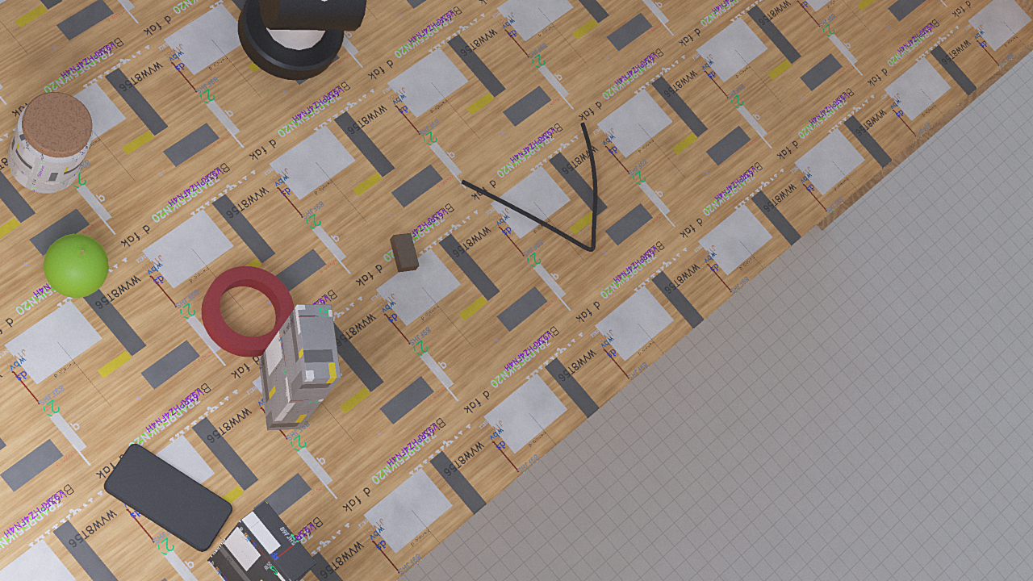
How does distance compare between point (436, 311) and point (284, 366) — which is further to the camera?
point (436, 311)

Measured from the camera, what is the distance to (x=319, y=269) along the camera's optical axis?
108.48 inches

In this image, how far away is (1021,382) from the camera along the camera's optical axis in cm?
400.6

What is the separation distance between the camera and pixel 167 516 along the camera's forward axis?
2.557 metres

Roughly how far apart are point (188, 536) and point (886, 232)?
185.9cm

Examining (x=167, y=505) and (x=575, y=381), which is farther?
(x=575, y=381)

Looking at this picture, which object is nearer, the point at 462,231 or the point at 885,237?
the point at 462,231

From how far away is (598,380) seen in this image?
2.834m

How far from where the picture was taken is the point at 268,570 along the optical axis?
2.438m

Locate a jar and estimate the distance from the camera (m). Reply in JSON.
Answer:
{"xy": [50, 142], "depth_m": 2.570}

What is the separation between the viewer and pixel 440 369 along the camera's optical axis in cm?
276.1

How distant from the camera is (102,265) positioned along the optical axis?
2.592 metres

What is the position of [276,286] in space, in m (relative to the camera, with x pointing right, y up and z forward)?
(-0.296, 0.004, 2.699)

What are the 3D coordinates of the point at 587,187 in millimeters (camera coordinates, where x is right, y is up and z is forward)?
(95, 138, 2940)

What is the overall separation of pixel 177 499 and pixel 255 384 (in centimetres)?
18.3

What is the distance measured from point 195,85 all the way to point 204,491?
0.542 meters

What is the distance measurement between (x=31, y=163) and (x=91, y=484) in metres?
0.389

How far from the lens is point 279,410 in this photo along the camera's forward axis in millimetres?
2596
